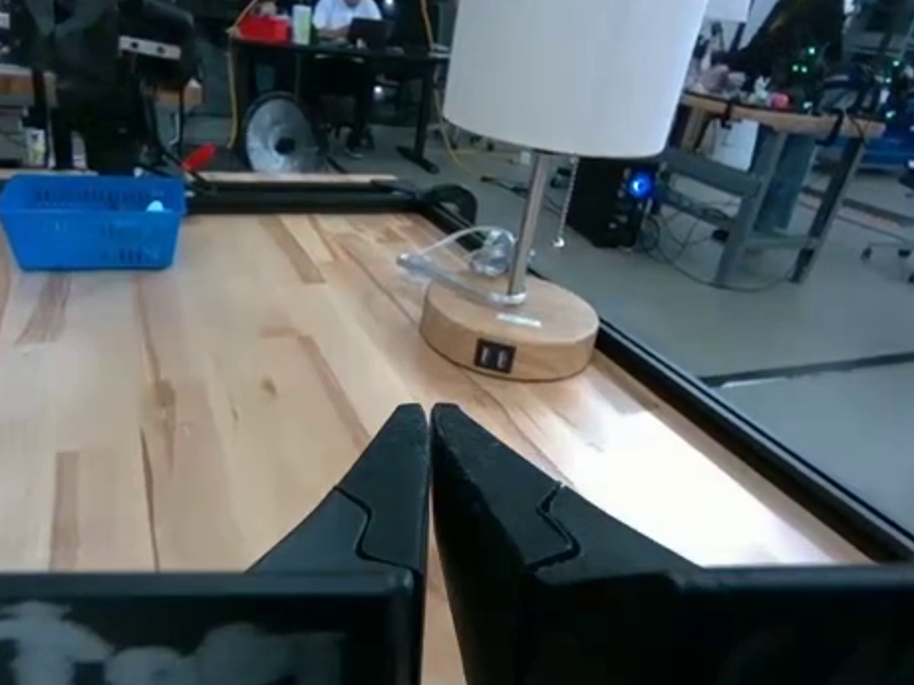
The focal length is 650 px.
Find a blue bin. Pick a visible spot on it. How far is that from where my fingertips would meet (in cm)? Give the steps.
Where the fingertips would meet: at (442, 441), depth ≈ 10.9 cm
Blue bin: at (76, 221), depth ≈ 51.8 cm
Ahead = object depth - fingertip depth = 51.8 - 10.9 = 40.9 cm
Right of the fingertips ≈ -25.4 cm
Down from the fingertips ≈ -10.7 cm
Straight-line distance = √(ahead² + right² + down²) = √(40.9² + (-25.4)² + (-10.7)²) = 49.3 cm
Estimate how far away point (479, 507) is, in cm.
7.4
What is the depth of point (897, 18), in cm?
290.9
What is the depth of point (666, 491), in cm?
37.2
